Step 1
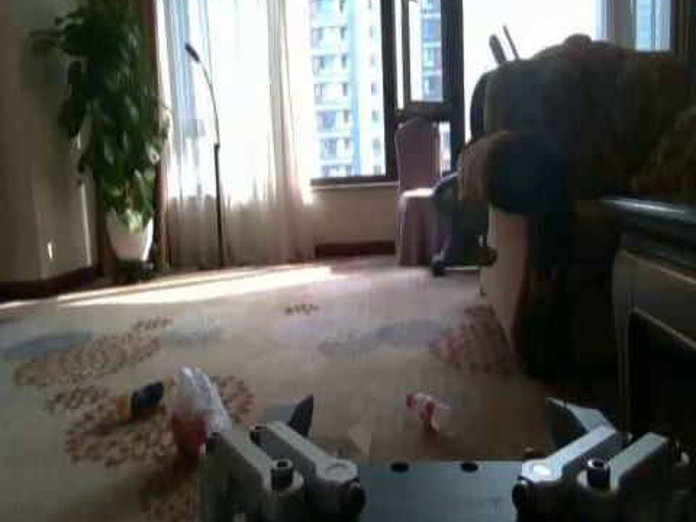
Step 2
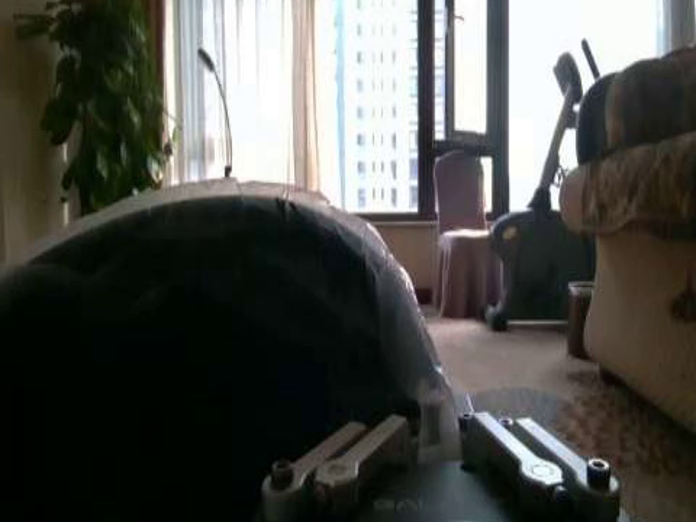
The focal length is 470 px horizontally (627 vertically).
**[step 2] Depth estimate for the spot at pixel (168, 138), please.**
3.32 meters

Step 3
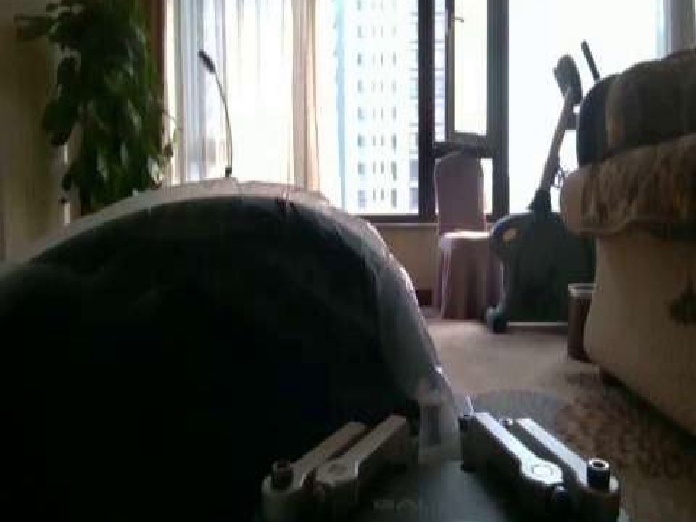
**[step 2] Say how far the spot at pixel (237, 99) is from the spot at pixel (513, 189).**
2.21 meters

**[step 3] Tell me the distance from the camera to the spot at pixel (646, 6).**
3.49 meters

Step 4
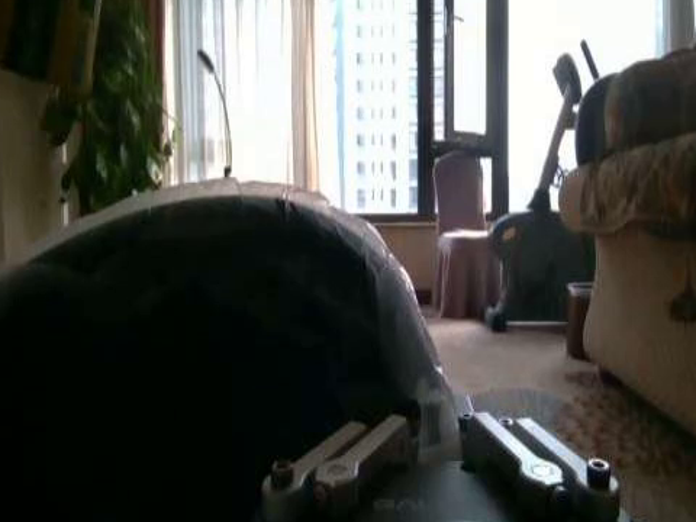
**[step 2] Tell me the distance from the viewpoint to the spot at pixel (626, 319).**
1.50 meters

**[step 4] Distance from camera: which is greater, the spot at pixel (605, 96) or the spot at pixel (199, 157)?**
The spot at pixel (199, 157)

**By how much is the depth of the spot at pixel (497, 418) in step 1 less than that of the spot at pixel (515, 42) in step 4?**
2.25 meters

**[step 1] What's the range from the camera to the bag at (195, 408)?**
1.34 meters

